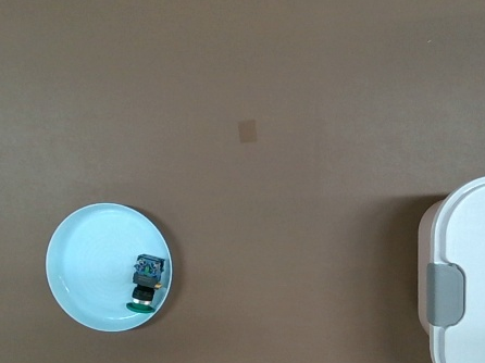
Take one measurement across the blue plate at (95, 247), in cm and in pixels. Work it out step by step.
True span ≈ 18.4 cm
Edges: (108, 203), (108, 330)
Span in pixels = 330 - 203 = 127 px
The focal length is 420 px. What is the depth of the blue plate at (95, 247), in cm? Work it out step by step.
Depth = focal length × true span / span in pixels = 420 × 18.4 / 127 = 60.9 cm
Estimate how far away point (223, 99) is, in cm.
58.0
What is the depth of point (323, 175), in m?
0.579
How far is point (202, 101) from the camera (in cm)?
58.3
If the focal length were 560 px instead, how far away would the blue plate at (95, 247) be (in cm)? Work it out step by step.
Depth = focal length × true span / span in pixels = 560 × 18.4 / 127 = 81.1 cm
